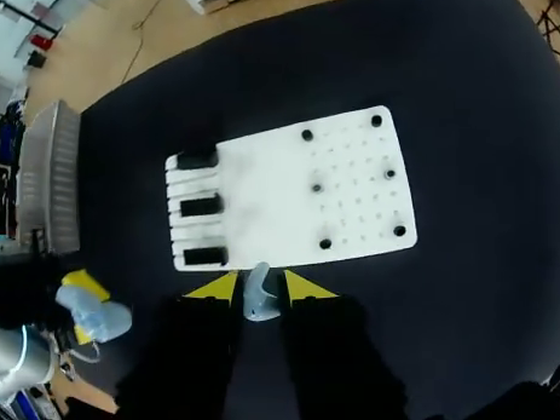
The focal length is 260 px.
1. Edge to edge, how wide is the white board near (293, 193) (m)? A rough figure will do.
For the white board near (293, 193), the width is 0.16 meters.
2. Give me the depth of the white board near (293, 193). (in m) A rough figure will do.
From the lens, the white board near (293, 193) is about 0.28 meters away.
